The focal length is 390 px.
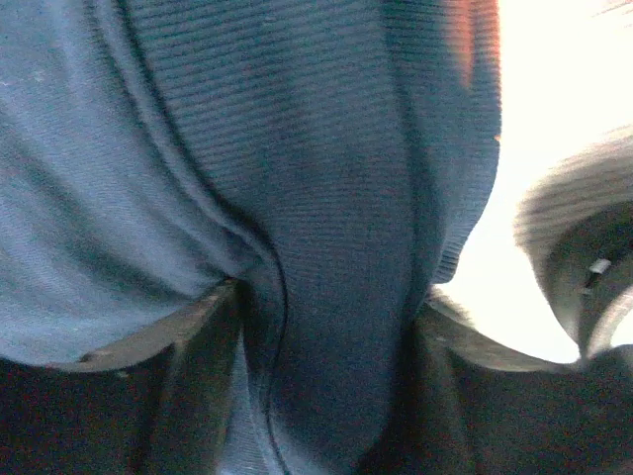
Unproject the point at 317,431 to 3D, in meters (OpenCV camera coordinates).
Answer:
(0.000, 0.068, 0.136)

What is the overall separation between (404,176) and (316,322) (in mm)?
54

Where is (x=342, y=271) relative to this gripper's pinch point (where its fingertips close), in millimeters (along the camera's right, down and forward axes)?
(10, -7, -30)

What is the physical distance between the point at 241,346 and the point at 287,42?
103 millimetres

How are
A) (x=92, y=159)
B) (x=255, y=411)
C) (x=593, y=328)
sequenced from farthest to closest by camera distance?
(x=255, y=411), (x=92, y=159), (x=593, y=328)

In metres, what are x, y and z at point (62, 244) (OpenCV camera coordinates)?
(-0.090, 0.002, 0.136)

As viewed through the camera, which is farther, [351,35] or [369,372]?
[369,372]

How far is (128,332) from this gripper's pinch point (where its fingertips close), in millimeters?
77

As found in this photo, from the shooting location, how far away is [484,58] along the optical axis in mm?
104

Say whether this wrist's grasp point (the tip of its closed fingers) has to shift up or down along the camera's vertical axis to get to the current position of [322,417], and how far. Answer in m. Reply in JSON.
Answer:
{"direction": "down", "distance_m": 0.045}

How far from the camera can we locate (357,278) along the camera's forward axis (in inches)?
4.71

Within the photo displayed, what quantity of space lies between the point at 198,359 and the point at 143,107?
7.0 centimetres

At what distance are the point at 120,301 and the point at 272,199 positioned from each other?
0.075 metres

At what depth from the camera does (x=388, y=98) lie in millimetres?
103

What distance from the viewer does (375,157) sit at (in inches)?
4.27

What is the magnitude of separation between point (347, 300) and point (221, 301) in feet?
0.127

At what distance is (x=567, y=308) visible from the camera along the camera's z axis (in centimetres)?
12.3

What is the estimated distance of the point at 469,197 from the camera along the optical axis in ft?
0.389

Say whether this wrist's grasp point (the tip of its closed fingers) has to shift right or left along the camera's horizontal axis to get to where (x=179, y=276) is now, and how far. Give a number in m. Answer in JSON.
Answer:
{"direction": "left", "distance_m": 0.047}

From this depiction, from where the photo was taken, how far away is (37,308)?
0.149m

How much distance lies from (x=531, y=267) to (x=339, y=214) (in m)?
0.073

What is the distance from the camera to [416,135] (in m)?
0.107

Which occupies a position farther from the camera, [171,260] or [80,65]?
[171,260]

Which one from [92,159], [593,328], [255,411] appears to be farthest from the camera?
[255,411]

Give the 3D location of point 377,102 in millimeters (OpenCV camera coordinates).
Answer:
(16, -37, 103)

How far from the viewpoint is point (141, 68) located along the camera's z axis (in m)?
0.104

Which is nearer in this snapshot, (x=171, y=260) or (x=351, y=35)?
(x=351, y=35)
